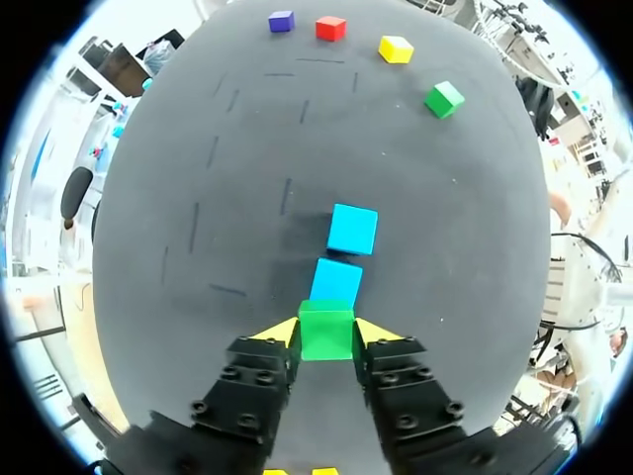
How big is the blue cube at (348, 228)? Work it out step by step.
Real size ~ 3.1 cm
Edge pixels: (330, 225), (375, 234)
Size in pixels = sqrt((375 - 330)**2 + (234 - 225)**2) = 46 px
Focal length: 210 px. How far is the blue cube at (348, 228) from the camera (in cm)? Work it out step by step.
Depth = focal length * real size / size in pixels = 210 * 3.1 / 46 = 14.2 cm
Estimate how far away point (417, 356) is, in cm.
7.0
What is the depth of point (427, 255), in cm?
16.8
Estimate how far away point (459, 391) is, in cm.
15.9
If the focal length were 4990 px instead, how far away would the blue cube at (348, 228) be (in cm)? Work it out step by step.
Depth = focal length * real size / size in pixels = 4990 * 3.1 / 46 = 336.3 cm
